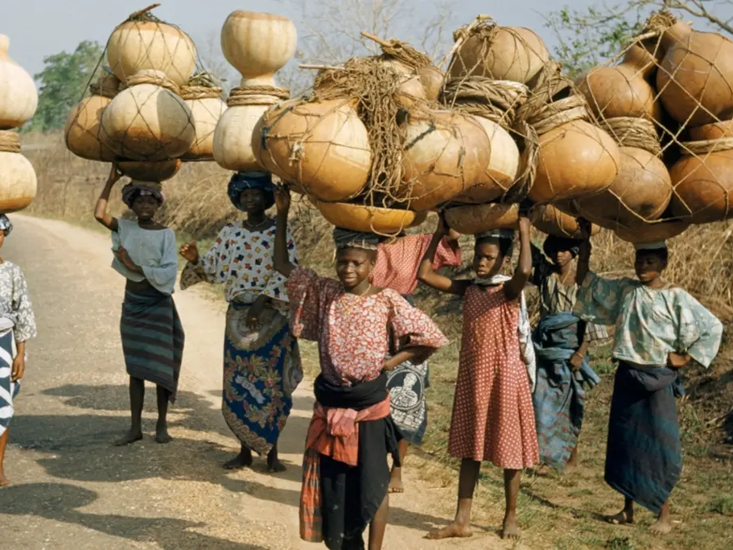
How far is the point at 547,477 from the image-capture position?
603 cm

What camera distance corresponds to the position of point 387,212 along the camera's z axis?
3626mm

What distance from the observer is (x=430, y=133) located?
3529 mm

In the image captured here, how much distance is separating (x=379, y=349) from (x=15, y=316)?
2.51 metres

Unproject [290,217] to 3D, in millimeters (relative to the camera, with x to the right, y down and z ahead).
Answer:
(-1082, -820, 12738)

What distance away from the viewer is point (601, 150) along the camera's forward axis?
3.84 m

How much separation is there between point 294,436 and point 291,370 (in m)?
1.18

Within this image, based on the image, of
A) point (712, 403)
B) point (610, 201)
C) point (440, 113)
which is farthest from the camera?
point (712, 403)

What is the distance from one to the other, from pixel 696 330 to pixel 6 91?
4.00 metres

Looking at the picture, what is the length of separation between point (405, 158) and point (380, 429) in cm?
125

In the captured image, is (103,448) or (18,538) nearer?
(18,538)

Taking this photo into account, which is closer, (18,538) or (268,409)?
(18,538)

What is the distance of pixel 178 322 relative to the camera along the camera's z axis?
20.4ft

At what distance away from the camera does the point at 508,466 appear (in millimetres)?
4658

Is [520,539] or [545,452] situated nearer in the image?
[520,539]

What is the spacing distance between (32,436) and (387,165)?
386 centimetres

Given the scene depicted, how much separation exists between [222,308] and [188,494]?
269 inches

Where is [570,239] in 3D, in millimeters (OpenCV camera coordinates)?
(1329, -230, 5872)

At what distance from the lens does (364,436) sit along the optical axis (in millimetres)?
3957

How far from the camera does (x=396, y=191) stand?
358 centimetres

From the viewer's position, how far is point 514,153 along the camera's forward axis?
3.81 m

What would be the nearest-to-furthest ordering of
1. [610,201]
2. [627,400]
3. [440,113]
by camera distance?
[440,113] < [610,201] < [627,400]

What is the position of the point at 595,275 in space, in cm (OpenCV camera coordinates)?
(134, 0, 529)
